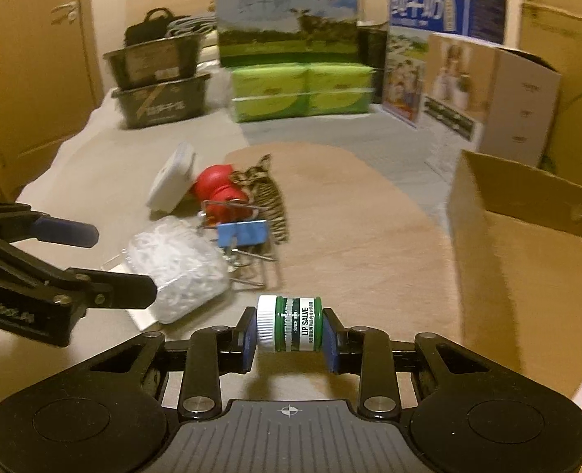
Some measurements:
Is the open cardboard box at (538, 269) farther from the camera than the small green lip salve jar at (288, 324)?
=> yep
From this vantage point, how far off is the surface at (449, 251)?
=> roughly 24.6 centimetres
What's the length of the vector from the surface at (391, 148) to the small green lip salve jar at (288, 324)?
=> roughly 36.4 centimetres
Judging by depth only, is the surface at (177, 57) nearer to the viewer than the surface at (80, 96)?
=> yep
